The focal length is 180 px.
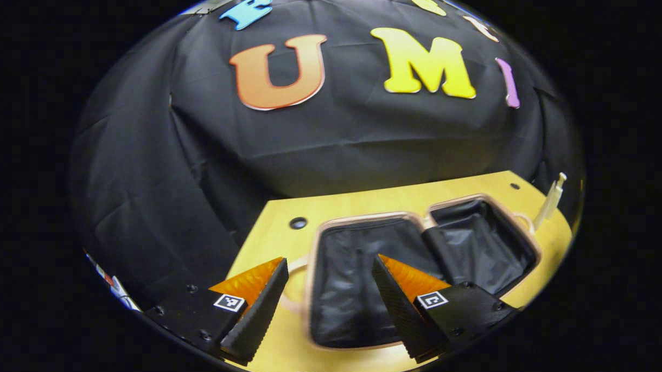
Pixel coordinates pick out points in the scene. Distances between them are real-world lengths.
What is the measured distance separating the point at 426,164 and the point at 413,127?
0.492 feet

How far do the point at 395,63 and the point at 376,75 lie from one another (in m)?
0.08

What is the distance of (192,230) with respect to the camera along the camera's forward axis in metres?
0.42

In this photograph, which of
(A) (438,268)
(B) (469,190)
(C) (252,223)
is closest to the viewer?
(A) (438,268)

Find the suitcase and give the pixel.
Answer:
(365, 282)

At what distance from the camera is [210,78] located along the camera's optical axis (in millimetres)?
344

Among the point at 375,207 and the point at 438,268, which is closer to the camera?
the point at 438,268

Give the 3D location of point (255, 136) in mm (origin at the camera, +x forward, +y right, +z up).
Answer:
(466, -228, 169)

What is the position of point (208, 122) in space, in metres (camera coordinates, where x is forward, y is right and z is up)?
(0.409, -0.389, 0.228)

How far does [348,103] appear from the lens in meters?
0.43

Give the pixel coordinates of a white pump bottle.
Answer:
(550,201)

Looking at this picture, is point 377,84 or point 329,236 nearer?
point 329,236

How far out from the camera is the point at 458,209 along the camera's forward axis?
0.33 metres

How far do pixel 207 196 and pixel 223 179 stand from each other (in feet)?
0.30

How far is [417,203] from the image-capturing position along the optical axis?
461mm

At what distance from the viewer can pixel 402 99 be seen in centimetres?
41.1

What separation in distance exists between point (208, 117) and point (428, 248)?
700 millimetres

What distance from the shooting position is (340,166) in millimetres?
518

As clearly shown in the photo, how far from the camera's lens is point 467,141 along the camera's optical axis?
453mm

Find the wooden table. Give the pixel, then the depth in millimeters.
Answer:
(474, 187), 473 millimeters
